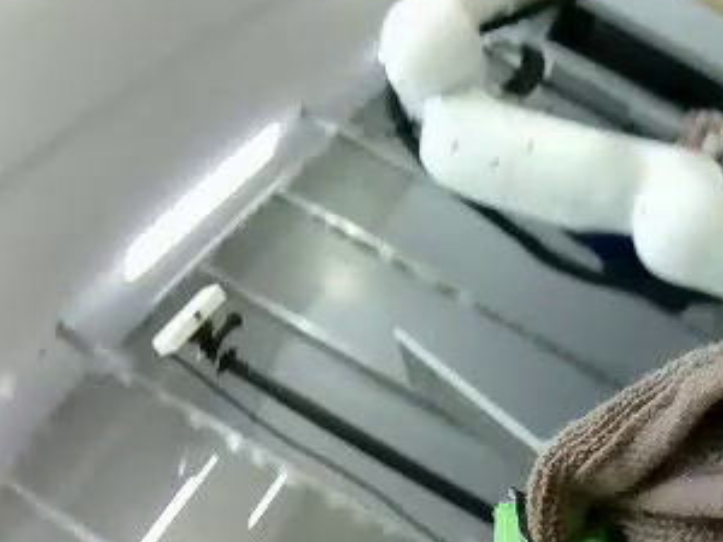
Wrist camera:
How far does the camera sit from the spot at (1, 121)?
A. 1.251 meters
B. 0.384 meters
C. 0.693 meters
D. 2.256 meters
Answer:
D. 2.256 meters
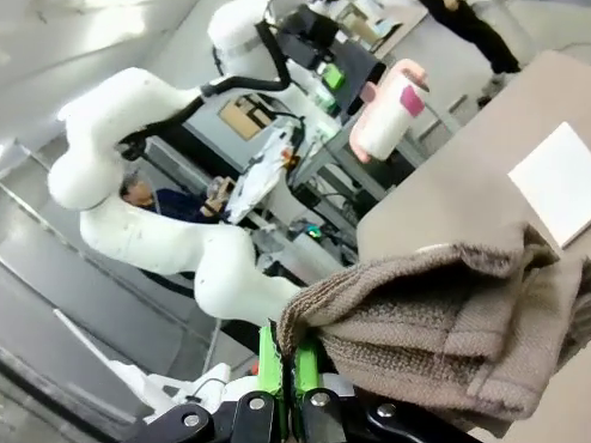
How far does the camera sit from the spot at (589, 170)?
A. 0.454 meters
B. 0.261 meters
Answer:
A. 0.454 meters
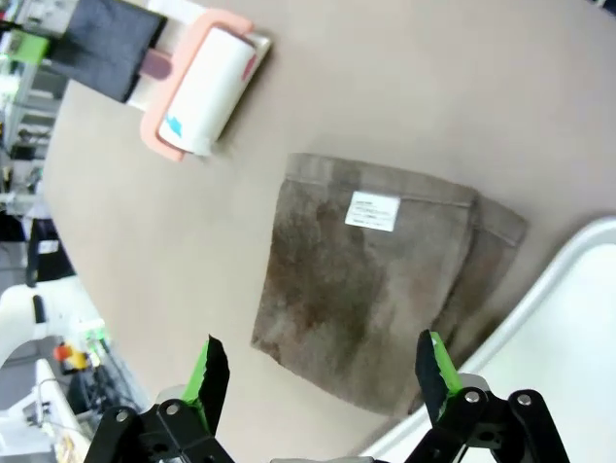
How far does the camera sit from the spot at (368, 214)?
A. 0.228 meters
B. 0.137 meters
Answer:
A. 0.228 meters
